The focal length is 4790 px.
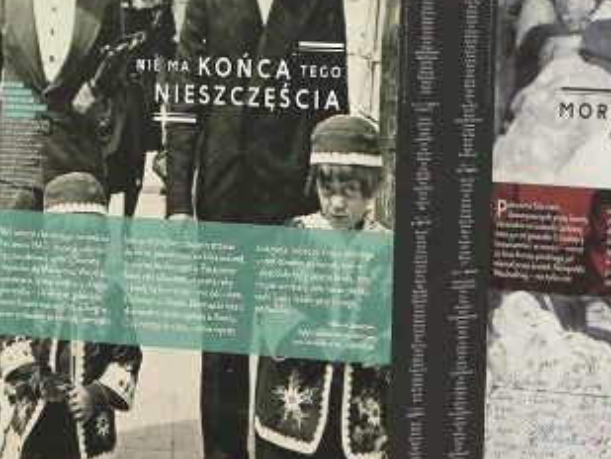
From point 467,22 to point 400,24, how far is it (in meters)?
0.30

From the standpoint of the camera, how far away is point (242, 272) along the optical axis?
11138 mm

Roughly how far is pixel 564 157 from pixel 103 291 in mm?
2841

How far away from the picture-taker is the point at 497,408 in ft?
46.7

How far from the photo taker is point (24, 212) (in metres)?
11.6

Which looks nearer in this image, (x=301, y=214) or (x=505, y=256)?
(x=301, y=214)

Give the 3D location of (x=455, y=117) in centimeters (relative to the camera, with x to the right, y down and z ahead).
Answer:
(35, -26, 1109)

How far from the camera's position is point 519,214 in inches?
556

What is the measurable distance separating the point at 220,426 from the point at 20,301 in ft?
2.28

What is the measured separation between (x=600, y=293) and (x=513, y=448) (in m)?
0.57

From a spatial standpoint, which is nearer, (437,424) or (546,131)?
(437,424)

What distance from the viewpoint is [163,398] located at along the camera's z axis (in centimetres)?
1136

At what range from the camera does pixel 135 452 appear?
11.4 metres

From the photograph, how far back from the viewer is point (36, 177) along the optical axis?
1158 cm

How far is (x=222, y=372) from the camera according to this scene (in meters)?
11.2

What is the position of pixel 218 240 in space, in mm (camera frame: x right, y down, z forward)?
(-203, 25, 11185)

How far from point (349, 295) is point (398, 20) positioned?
0.64m

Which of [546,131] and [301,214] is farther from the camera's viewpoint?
[546,131]

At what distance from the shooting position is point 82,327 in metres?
11.5

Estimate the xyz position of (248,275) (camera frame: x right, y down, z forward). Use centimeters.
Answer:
(-13, 11, 1113)

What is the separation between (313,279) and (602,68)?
3.06 metres
